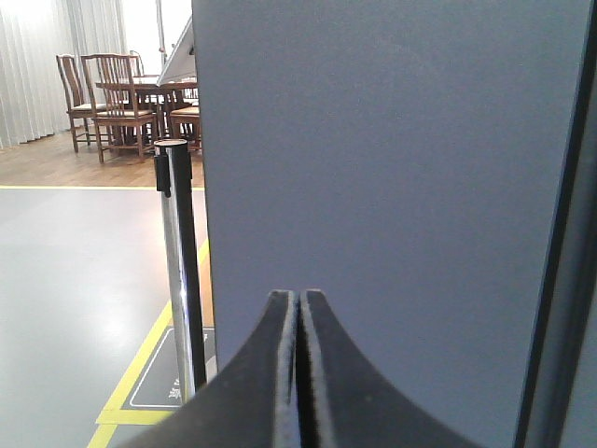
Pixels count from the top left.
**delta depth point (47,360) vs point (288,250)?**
by 111.5 cm

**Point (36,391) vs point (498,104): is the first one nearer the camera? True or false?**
false

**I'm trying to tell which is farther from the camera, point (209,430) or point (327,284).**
It's point (327,284).

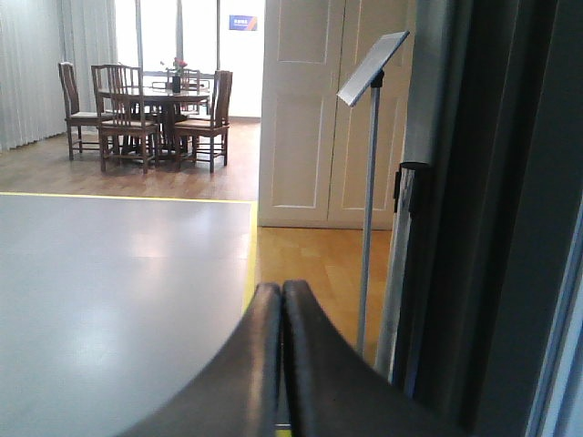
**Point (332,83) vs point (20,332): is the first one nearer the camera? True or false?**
false

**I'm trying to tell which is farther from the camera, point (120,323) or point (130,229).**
It's point (130,229).

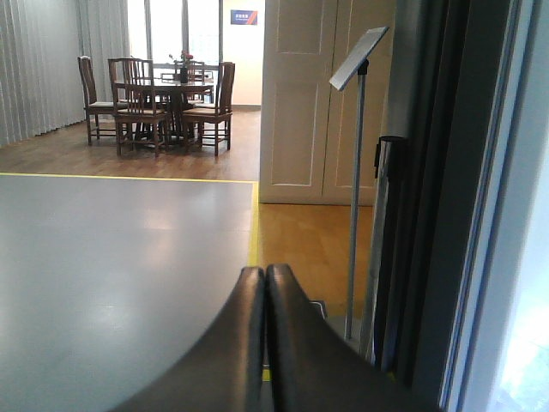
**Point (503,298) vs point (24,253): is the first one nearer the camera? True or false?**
true

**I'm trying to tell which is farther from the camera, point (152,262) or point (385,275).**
It's point (152,262).

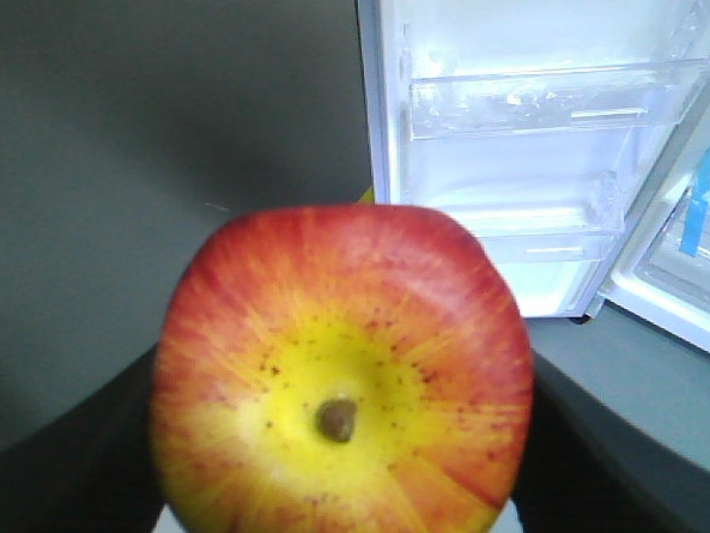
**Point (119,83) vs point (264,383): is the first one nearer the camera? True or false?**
false

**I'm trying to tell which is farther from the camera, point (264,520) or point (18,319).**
It's point (18,319).

